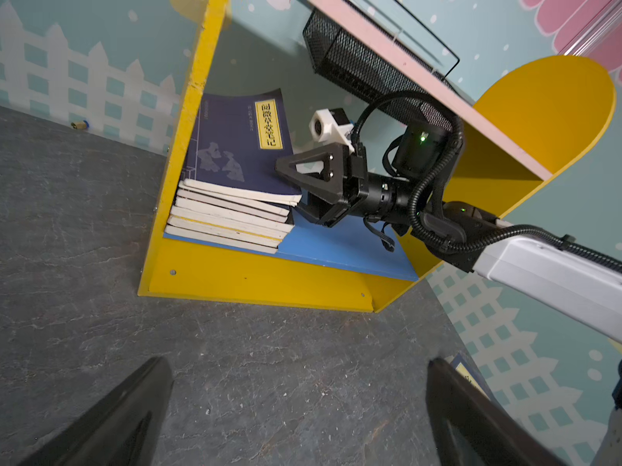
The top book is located 30.4cm from the end effector's fingertips.
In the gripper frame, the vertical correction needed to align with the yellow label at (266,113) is 5.4cm up.
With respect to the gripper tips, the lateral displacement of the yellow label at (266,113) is 3.7cm left.
